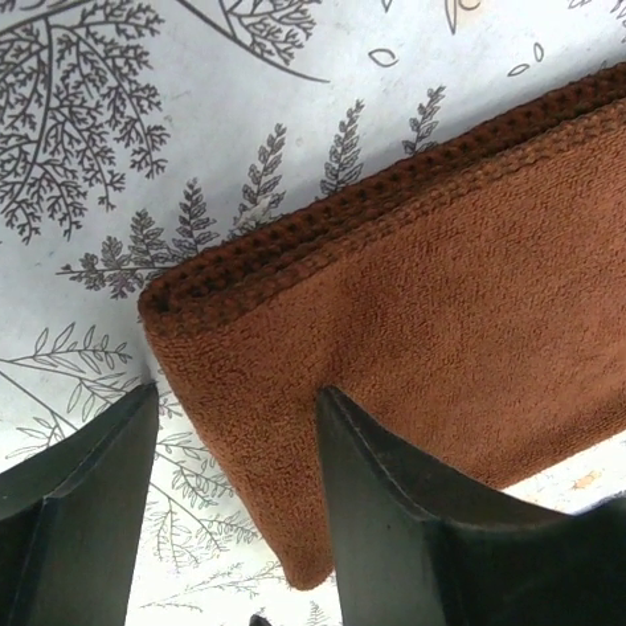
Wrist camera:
(1) In which direction and by how much should the end effector translate sideways to align with the rust-brown towel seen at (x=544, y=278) (centimeters)? Tell me briefly.
Solution: Around 8.7 cm to the right.
(2) Along the approach axis, how far is the rust-brown towel ahead of the jaws (centimeters)? Tell me briefly.
Solution: Estimated 3.1 cm.
